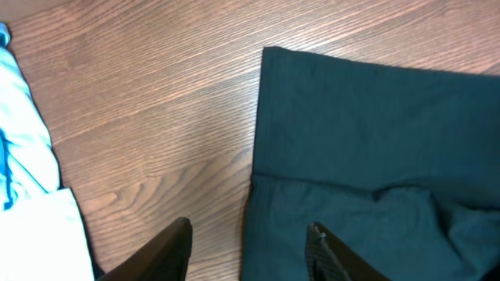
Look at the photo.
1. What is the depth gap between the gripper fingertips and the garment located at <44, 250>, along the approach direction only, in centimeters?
Close to 14.8 cm.
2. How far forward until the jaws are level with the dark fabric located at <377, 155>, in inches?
8.5 in in the pointing direction.
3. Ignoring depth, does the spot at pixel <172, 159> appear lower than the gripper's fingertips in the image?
No.
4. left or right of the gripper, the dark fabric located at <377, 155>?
Pretty sure it's right.
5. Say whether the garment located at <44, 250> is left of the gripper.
yes
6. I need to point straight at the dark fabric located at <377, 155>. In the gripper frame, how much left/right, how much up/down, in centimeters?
It's 16.5 cm to the right and 8.9 cm down.
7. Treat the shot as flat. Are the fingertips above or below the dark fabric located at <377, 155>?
The fingertips appear below the dark fabric located at <377, 155> in the shot.
